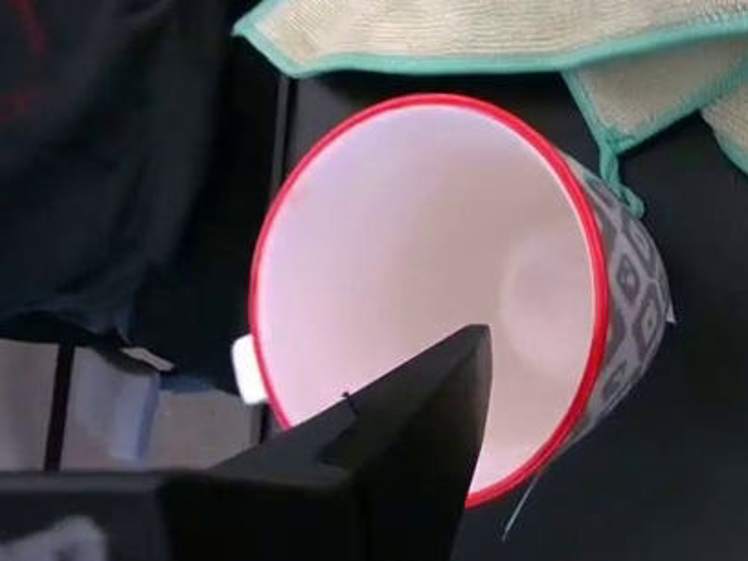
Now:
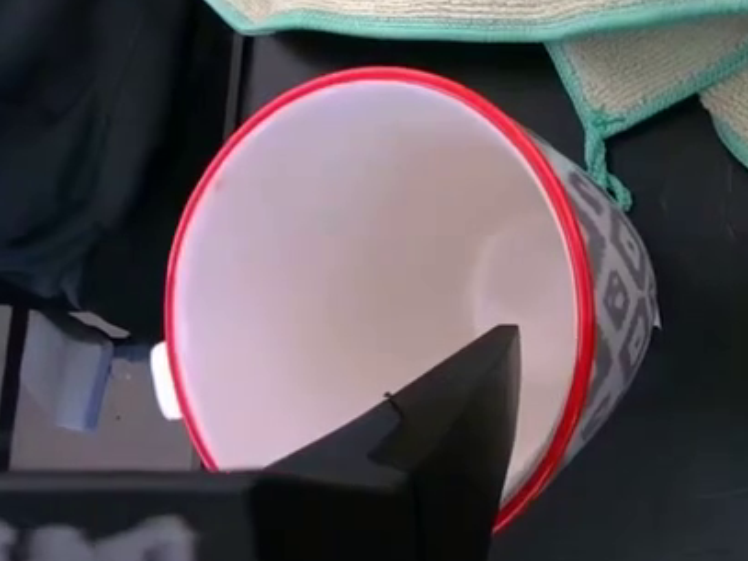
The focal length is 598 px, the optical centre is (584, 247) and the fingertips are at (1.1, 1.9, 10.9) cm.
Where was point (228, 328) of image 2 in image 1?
[303, 321]
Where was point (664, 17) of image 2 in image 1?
[664, 43]
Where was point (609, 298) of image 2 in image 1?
[621, 276]
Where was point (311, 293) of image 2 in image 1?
[367, 294]
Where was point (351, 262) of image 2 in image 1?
[400, 267]
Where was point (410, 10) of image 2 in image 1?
[440, 48]
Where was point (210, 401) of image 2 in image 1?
[289, 385]
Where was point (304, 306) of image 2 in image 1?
[361, 306]
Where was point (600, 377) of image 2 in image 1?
[617, 339]
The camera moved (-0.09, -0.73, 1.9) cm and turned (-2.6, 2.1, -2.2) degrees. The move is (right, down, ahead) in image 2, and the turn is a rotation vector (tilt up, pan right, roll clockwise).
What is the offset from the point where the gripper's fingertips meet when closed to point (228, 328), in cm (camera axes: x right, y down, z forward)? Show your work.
Match in image 1: (303, 321)
Lens distortion: small
With the camera's turn undone = (303, 321) rotated by (2.6, -2.1, 2.2) degrees = (275, 283)
Parallax in x = 275 - 228 = 47 px
Pixels from centre = 275 - 584 = -309 px
Depth = (focal length · move right - pixels from centre · move ahead) / parallax = (598 · (-0.09) - (-309) · 1.9) / 47 = (-53.82 - (-587.1)) / 47 = 533.28 / 47 = 11.3 cm
Right of the camera = (x - centre x) · depth / focal length = (228 - 584) · 11.3 / 598 = -6.7 cm
Down from the camera = (y - centre y) · depth / focal length = (328 - 247) · 11.3 / 598 = 1.5 cm
From the fingertips = (right, down, depth) - fingertips = (-6.7, 1.5, 11.3) - (1.1, 1.9, 10.9) = (-7.8, -0.4, 0.4) cm
Would the fingertips close on that exact spot? no
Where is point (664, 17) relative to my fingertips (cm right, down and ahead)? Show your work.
Match in image 1: (664, 43)
Lens distortion: small, but there's too little parallax to triangulate reliably
Depth by eye ≈ 14.1 cm
Right of the camera = (x - centre x) · depth / focal length = (664 - 584) · 14.1 / 598 = 1.9 cm
Down from the camera = (y - centre y) · depth / focal length = (17 - 247) · 14.1 / 598 = -5.4 cm
From the fingertips = (right, down, depth) - fingertips = (1.9, -5.4, 14.1) - (1.1, 1.9, 10.9) = (0.8, -7.3, 3.2) cm
Would the fingertips close on that exact spot? no
